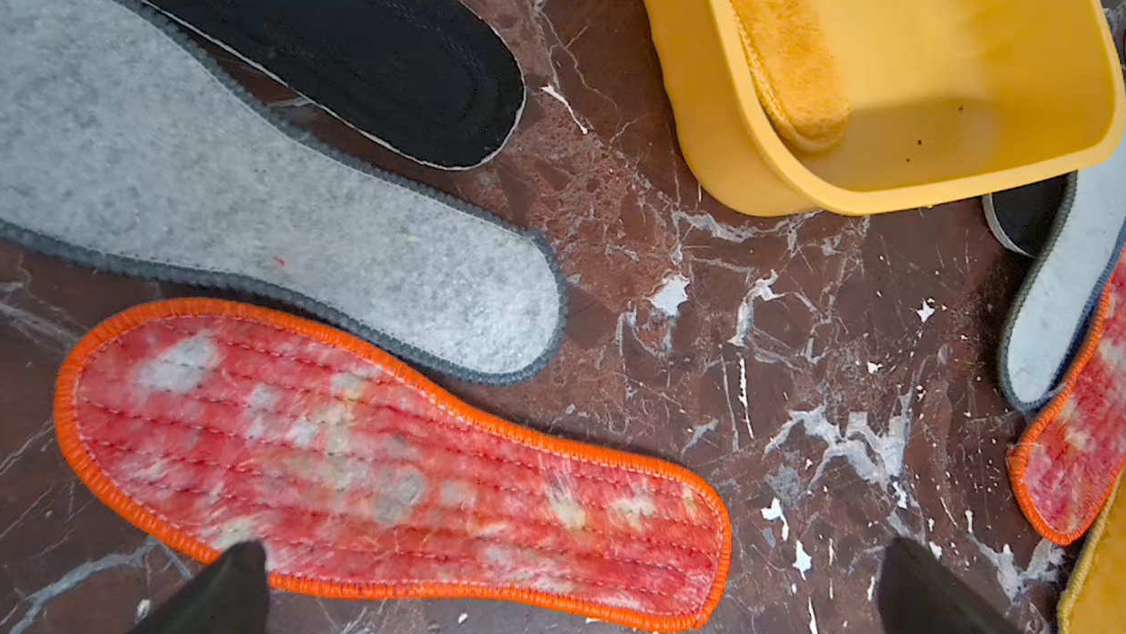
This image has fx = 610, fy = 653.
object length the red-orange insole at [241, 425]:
24 cm
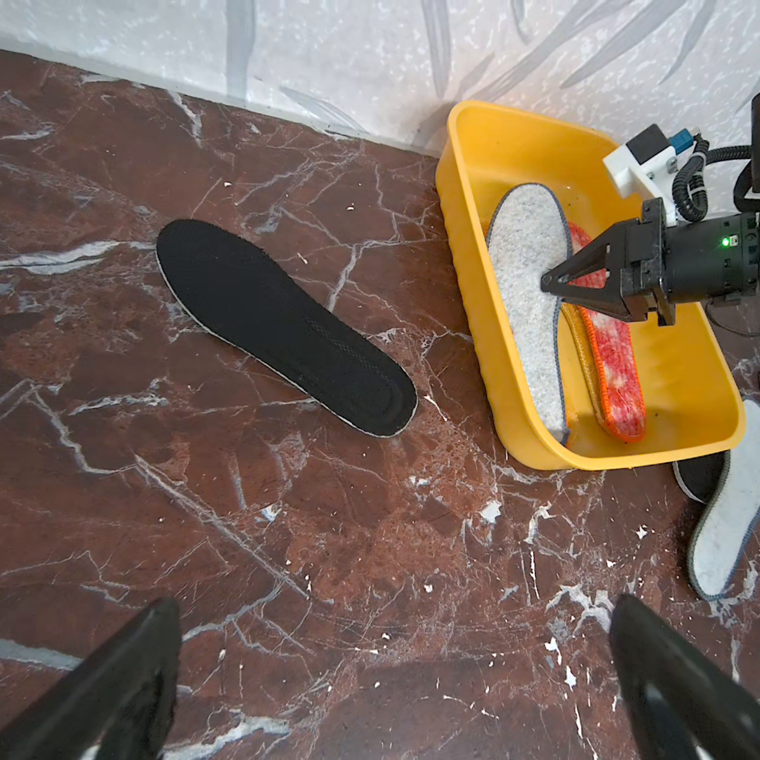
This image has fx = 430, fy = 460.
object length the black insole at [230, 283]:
24 cm
